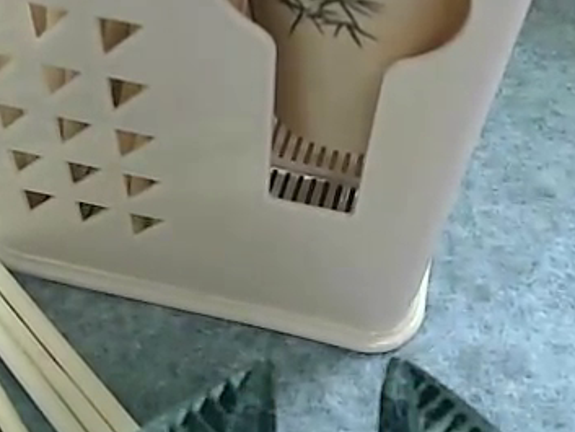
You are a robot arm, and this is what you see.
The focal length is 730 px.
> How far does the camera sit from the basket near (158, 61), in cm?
16.5 cm from the camera.
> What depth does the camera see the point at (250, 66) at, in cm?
It's roughly 15.8 cm from the lens.
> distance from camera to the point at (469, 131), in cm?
It's about 16.3 cm away.
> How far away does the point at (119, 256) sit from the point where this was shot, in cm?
About 22.5 cm from the camera.
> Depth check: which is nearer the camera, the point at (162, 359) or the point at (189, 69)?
It looks like the point at (189, 69) is nearer.
